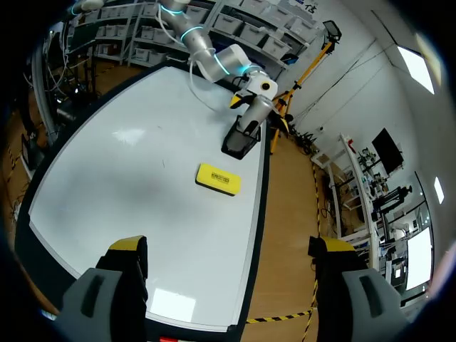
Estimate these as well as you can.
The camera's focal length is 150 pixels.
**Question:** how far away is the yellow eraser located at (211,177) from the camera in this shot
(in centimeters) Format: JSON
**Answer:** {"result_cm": 35.0}

